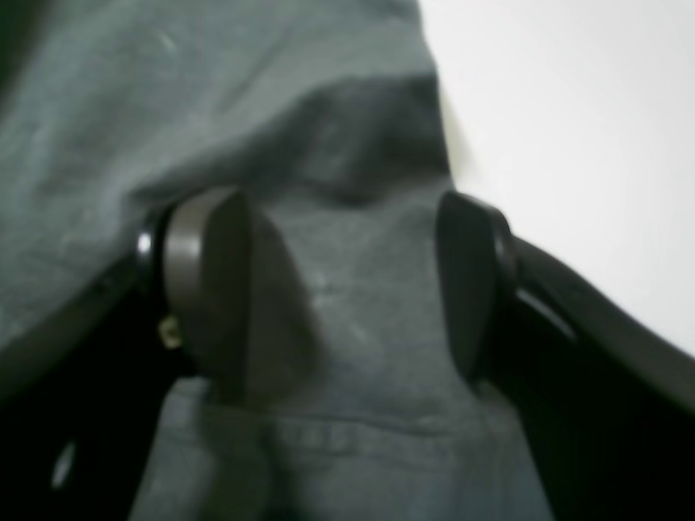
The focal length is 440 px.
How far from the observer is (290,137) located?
0.353 feet

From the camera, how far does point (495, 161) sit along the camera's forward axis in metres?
0.12

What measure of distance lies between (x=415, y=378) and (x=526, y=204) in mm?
56

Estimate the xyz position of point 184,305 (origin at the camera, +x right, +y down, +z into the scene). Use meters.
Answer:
(-0.030, 0.008, 0.080)

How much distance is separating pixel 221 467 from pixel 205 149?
0.248 ft

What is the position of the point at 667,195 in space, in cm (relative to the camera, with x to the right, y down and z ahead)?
(8.7, -1.8, 12.2)

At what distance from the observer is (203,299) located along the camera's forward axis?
8.1 cm

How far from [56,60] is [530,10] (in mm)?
127

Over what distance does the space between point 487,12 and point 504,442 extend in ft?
0.37

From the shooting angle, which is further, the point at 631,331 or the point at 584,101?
the point at 584,101

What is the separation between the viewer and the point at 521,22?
12.2 cm

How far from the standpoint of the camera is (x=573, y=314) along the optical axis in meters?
0.07

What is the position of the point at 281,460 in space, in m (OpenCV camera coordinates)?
(-0.016, 0.047, 0.103)

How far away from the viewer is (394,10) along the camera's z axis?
116 mm

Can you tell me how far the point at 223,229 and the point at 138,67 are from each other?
56 mm

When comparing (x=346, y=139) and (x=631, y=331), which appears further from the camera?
(x=346, y=139)

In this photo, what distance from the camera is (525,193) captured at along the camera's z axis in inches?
4.77

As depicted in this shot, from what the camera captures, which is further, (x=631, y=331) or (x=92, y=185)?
(x=92, y=185)

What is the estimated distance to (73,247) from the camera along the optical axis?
10.4 cm

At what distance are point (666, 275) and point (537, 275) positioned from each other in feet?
0.21

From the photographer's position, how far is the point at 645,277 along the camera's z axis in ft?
0.40
